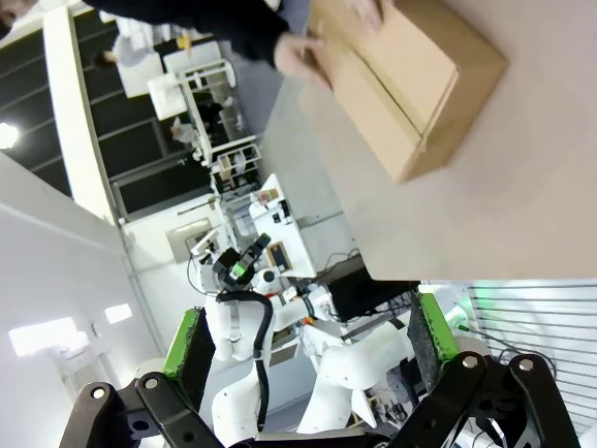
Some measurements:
Compute the depth of the spot at column 101, row 344 in camera coordinates. Answer in m. Use a full sentence.
In this image, the depth of the spot at column 101, row 344 is roughly 2.95 m.

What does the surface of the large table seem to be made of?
It seems to be made of a smooth, hard material, such as laminate.

Is the spot at column 27, row 333 or the spot at column 404, row 197 the nearer one? Use a full sentence.
Looking at the spot at column 27, row 333 and the spot at column 404, row 197, what sits nearer the lens is the spot at column 404, row 197.

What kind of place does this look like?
A robotics lab or workshop

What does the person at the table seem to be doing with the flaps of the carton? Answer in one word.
Closing

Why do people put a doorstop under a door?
To keep it from swinging shut

Need depth of the box at column 407, row 72 from the camera. Answer in m. Use a full sentence.
The z-distance from the camera to the box at column 407, row 72 is 0.47 m.

